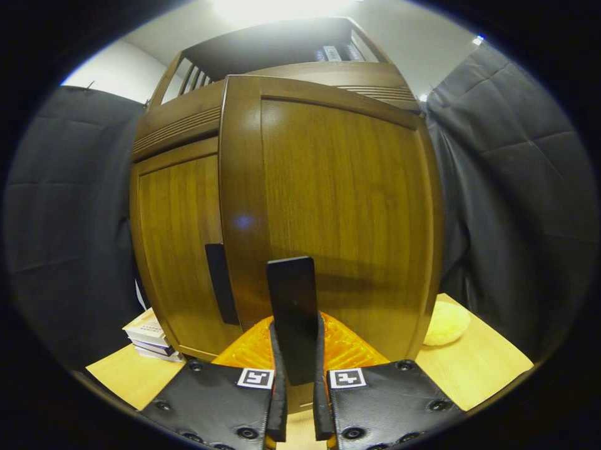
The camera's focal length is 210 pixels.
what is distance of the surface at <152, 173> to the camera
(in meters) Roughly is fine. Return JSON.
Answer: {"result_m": 0.30}
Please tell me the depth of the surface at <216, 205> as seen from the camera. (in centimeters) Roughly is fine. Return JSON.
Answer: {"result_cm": 28}
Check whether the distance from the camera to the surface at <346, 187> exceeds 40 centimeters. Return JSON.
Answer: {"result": false}
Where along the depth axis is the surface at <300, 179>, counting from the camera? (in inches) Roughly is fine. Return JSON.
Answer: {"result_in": 6}
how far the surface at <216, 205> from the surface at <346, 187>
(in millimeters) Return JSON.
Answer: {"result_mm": 195}
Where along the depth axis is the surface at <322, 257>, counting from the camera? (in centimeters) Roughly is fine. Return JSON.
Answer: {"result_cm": 17}
